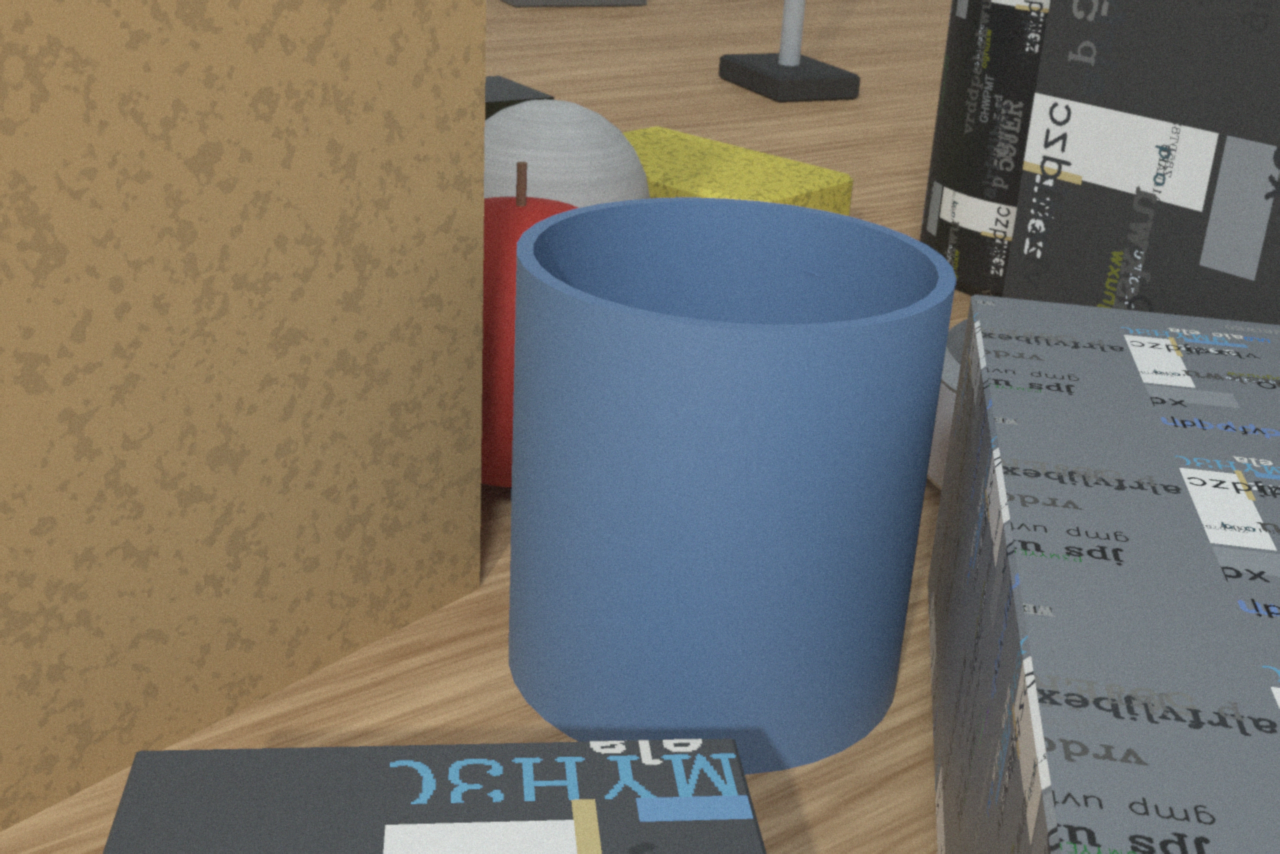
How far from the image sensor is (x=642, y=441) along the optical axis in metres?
0.242

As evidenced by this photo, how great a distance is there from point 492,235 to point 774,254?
70 mm

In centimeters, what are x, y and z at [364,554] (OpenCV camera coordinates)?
(-5.4, 2.5, 28.9)

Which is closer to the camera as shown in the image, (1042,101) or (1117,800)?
(1117,800)

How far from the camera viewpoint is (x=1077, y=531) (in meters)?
0.207

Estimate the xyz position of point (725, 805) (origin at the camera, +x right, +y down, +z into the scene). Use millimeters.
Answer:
(12, 55, 214)

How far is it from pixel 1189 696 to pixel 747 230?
155mm

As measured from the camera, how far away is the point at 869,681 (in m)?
0.272

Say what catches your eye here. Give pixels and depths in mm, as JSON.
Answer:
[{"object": "mug", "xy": [719, 470], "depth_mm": 240}]

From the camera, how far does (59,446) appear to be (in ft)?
0.748

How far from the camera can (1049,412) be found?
24.7 centimetres

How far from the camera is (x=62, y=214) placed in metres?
0.217

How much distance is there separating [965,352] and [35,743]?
189 mm

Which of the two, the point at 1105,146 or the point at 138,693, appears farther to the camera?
the point at 1105,146

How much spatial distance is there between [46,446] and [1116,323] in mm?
198

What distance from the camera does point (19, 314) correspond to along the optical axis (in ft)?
0.709

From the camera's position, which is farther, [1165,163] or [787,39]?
[787,39]

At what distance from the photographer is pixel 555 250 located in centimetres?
28.2
